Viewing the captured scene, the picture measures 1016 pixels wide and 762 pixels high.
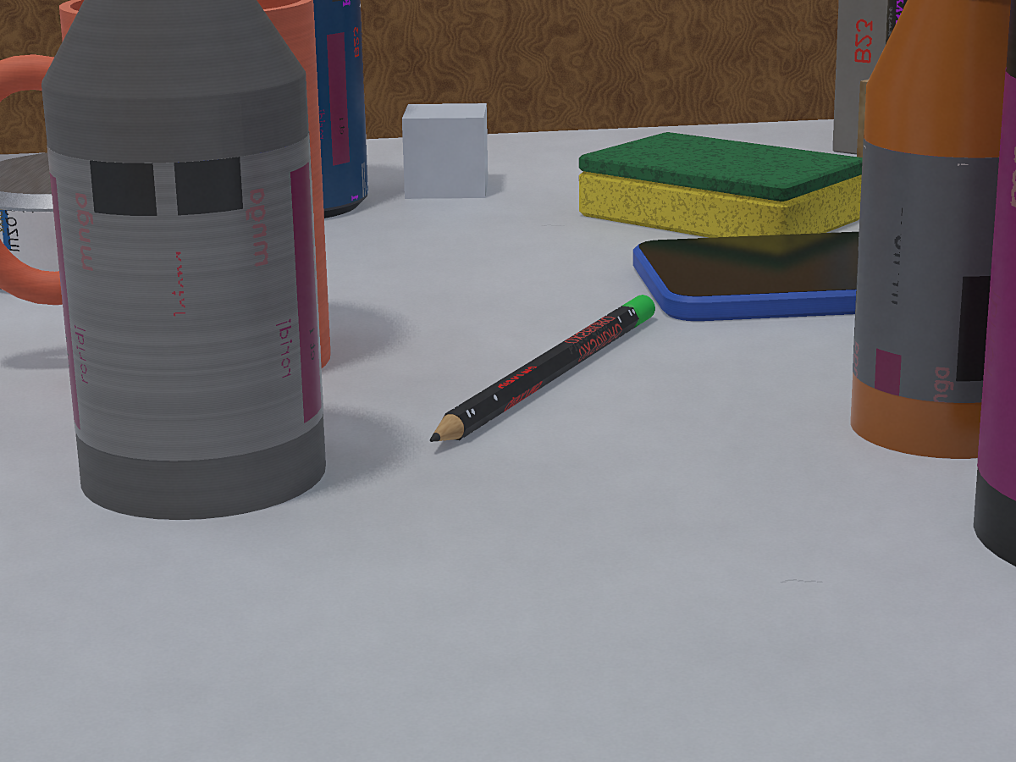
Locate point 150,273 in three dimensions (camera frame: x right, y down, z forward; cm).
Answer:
(-8.1, -2.4, 40.9)

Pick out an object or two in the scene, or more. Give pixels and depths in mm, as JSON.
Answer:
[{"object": "pencil", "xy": [542, 370], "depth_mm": 511}, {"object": "block", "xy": [445, 151], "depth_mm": 740}]

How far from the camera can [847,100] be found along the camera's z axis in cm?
81.2

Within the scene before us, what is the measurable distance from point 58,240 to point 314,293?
0.201 feet

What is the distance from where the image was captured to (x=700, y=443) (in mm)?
471

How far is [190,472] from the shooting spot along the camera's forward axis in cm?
42.4

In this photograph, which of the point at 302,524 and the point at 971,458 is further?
the point at 971,458

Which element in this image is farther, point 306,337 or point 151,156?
point 306,337

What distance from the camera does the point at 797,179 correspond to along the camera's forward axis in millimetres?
659

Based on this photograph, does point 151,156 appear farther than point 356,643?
Yes

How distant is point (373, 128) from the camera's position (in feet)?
3.756

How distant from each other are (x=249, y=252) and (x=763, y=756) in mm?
169

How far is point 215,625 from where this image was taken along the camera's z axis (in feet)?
1.229

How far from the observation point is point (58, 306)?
0.602 m

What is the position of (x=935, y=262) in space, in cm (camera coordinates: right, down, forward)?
(10.5, -2.9, 44.3)

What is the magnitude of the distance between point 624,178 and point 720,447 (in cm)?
24.6

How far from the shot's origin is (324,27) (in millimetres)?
690

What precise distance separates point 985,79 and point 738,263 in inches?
7.33
